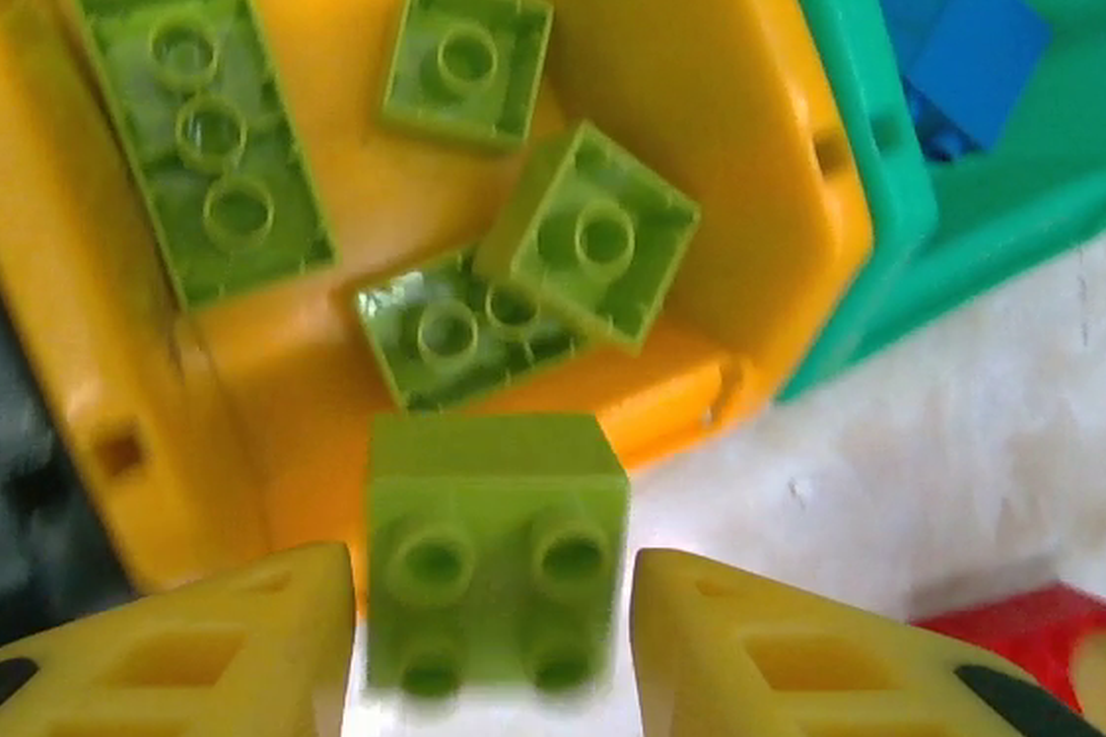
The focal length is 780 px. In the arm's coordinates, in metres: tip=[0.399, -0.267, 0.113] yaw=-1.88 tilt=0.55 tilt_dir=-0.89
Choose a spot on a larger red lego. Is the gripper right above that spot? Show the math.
Larger red lego: pixel (1034, 629)
Where the gripper would land: (494, 585)
Gap right in the image: about 0.191 m
Gap up in the image: about -0.062 m
Image right, in the arm's axes = (cos(yaw), sin(yaw)) = (cos(-1.88), sin(-1.88)) = (-0.304, -0.953)
Image up, in the arm's axes = (-sin(yaw), cos(yaw)) = (0.953, -0.304)
Move = gap right * image right + gap up * image up = 0.191 * (-0.304, -0.953) + (-0.062) * (0.953, -0.304) = (-0.117, -0.163) m
New position = tip + move = (0.399, -0.267) + (-0.117, -0.163) = (0.282, -0.430) m
Length of the move = sqrt((-0.117)^2 + (-0.163)^2) = 0.201 m
Lined up (within 0.02 m)? 0.201 >= 0.02, so no
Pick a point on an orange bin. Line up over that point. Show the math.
Orange bin: pixel (683, 4)
Where the gripper would land: (494, 585)
Gap right in the image: about 0.043 m
Gap up in the image: about 0.085 m
Image right, in the arm's axes = (cos(yaw), sin(yaw)) = (cos(-1.88), sin(-1.88)) = (-0.304, -0.953)
Image up, in the arm's axes = (-sin(yaw), cos(yaw)) = (0.953, -0.304)
Move = gap right * image right + gap up * image up = 0.043 * (-0.304, -0.953) + 0.085 * (0.953, -0.304) = (0.068, -0.067) m
New position = tip + move = (0.399, -0.267) + (0.068, -0.067) = (0.467, -0.334) m
Length of the move = sqrt(0.068^2 + (-0.067)^2) = 0.095 m
Lined up before the move (within 0.02 m)? 0.095 >= 0.02, so no
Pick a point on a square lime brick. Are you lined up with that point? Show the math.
Square lime brick: pixel (497, 513)
Where the gripper would land: (494, 585)
Gap right in the image: about -0.002 m
Gap up in the image: about 0.011 m
Image right, in the arm's axes = (cos(yaw), sin(yaw)) = (cos(-1.88), sin(-1.88)) = (-0.304, -0.953)
Image up, in the arm's axes = (-sin(yaw), cos(yaw)) = (0.953, -0.304)
Move = gap right * image right + gap up * image up = -0.002 * (-0.304, -0.953) + 0.011 * (0.953, -0.304) = (0.011, -0.001) m
New position = tip + move = (0.399, -0.267) + (0.011, -0.001) = (0.410, -0.268) m
Length of the move = sqrt(0.011^2 + (-0.001)^2) = 0.011 m
Lined up (within 0.02 m)? 0.011 < 0.02, so yes
